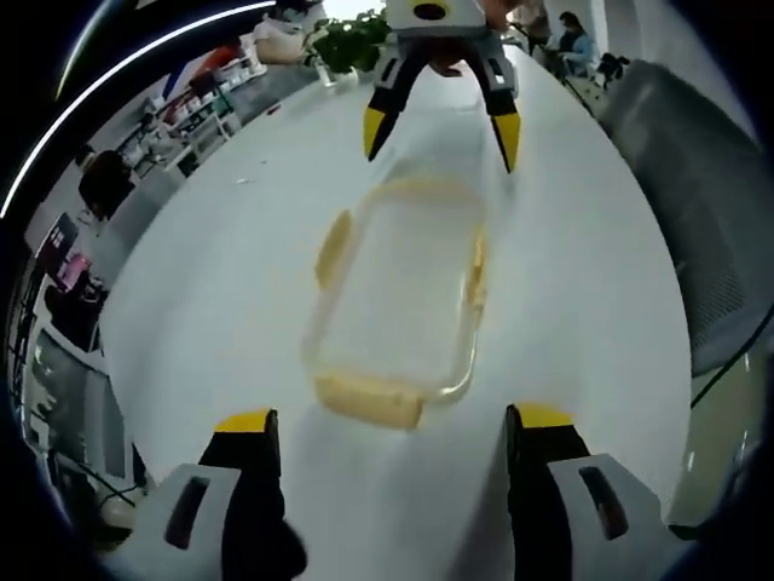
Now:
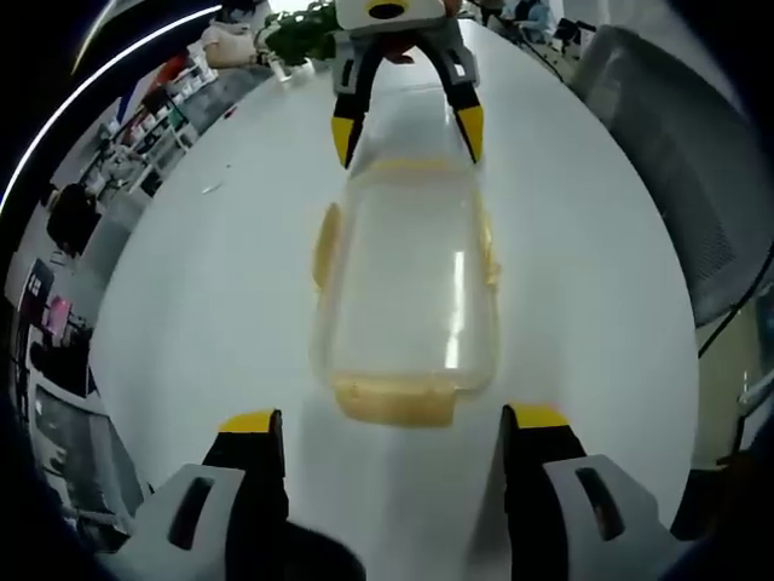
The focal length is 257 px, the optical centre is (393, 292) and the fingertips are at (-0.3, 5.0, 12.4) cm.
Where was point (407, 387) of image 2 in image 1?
[378, 388]
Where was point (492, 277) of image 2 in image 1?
[478, 299]
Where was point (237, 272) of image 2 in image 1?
[252, 264]
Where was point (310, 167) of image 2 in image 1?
[336, 175]
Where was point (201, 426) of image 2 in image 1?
[194, 405]
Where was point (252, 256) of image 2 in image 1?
[268, 250]
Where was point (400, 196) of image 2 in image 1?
[415, 214]
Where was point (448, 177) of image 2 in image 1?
[465, 202]
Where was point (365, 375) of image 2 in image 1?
[345, 372]
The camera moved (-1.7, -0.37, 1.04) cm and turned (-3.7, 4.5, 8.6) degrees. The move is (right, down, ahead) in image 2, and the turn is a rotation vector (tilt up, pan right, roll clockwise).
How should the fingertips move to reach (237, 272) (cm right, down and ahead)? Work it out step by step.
In image 1: (252, 264)
Lens distortion: too large to triangulate
Depth by eye ~ 21.5 cm
Right of the camera ~ -15.1 cm
Down from the camera ~ -1.8 cm
Offset = (right, down, depth) - fingertips = (-15.1, -1.8, 21.5) - (-0.3, 5.0, 12.4) = (-14.8, -6.8, 9.1) cm
Would closing now pinch that exact spot? no
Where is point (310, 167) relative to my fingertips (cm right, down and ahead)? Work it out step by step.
In image 1: (336, 175)
Lens distortion: too large to triangulate
Depth by eye ~ 26.1 cm
Right of the camera ~ -9.7 cm
Down from the camera ~ -14.3 cm
Offset = (right, down, depth) - fingertips = (-9.7, -14.3, 26.1) - (-0.3, 5.0, 12.4) = (-9.4, -19.3, 13.7) cm
Would closing now pinch that exact spot? no
